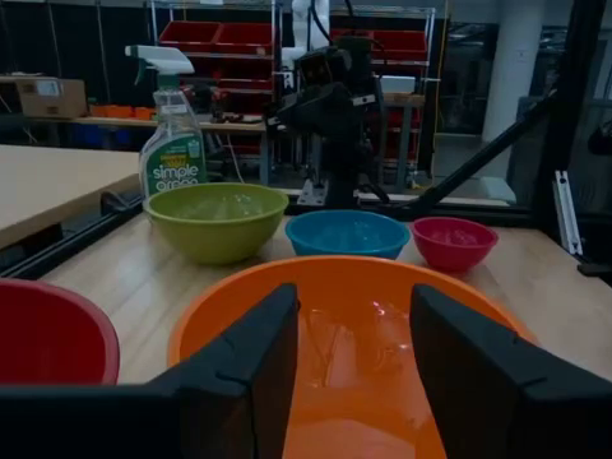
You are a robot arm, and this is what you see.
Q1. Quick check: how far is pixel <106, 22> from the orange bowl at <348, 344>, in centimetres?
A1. Roughly 422.3 centimetres

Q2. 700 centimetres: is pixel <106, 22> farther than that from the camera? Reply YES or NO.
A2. NO

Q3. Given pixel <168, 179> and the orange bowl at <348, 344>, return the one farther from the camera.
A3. Pixel <168, 179>

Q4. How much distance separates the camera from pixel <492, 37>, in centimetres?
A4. Roughly 449.9 centimetres

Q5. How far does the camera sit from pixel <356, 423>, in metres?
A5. Roughly 0.306 metres

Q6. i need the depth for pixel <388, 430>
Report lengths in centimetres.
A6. Roughly 30.0 centimetres

